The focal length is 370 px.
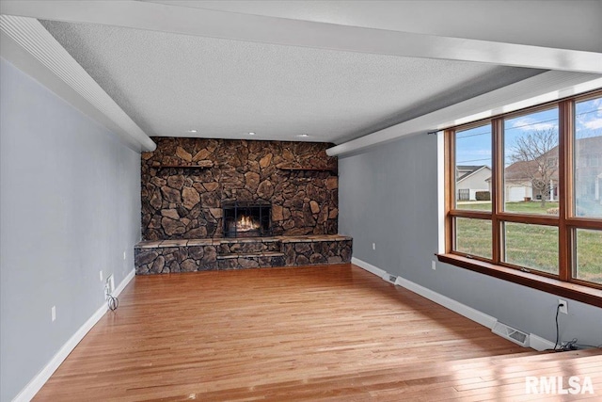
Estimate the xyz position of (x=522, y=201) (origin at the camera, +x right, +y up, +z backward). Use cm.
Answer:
(217, -1, -359)

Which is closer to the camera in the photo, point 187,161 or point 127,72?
point 127,72

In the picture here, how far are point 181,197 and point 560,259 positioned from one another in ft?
19.5

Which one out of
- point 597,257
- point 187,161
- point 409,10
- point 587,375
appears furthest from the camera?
point 187,161

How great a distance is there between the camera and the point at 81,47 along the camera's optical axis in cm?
257

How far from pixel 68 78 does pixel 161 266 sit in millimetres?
4192

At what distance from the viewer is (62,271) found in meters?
2.99

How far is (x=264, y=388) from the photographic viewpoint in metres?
2.33

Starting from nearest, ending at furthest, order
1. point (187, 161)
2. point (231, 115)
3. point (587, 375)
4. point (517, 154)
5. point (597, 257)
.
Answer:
point (587, 375) → point (597, 257) → point (517, 154) → point (231, 115) → point (187, 161)

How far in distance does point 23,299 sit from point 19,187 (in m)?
0.71

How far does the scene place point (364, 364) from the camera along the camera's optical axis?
287 cm

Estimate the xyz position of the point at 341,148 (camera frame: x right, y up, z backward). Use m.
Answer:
(0.74, 0.95, -6.59)

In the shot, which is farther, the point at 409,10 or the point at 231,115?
the point at 231,115

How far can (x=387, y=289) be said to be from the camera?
512cm

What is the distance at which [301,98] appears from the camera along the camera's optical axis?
4.00 m

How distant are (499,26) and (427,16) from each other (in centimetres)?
43

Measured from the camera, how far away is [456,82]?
11.2ft

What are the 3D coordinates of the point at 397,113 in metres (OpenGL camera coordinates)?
(1.25, 1.13, -4.74)

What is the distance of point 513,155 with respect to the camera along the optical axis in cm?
369

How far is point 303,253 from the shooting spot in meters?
6.82

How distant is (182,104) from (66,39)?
1812 mm

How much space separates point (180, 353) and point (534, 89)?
11.7 ft

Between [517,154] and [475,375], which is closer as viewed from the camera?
[475,375]
